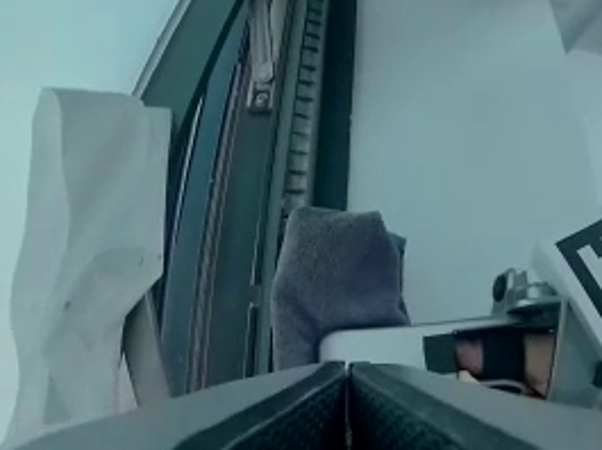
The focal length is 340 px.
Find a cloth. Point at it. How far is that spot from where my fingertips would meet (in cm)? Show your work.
Where the fingertips would meet: pixel (366, 352), depth ≈ 11.0 cm
Cloth: pixel (339, 267), depth ≈ 18.7 cm
Ahead = object depth - fingertip depth = 18.7 - 11.0 = 7.7 cm
Right of the fingertips ≈ -1.0 cm
Down from the fingertips ≈ -1.3 cm
Distance = √(ahead² + right² + down²) = √(7.7² + (-1.0)² + (-1.3)²) = 7.9 cm
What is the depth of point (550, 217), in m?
0.300
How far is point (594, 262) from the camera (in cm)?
14.2
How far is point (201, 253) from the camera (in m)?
0.255
